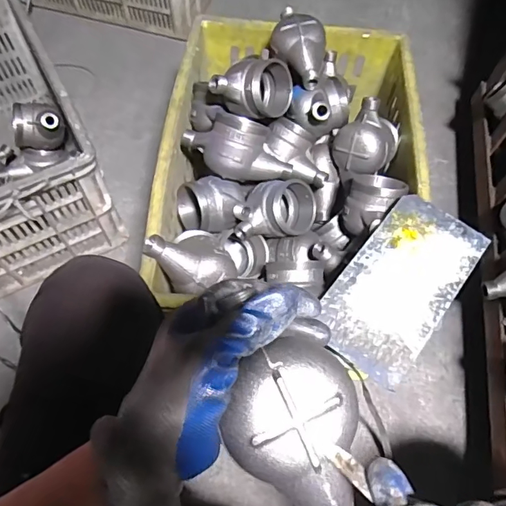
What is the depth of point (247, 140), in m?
0.639
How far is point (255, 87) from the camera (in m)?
0.629
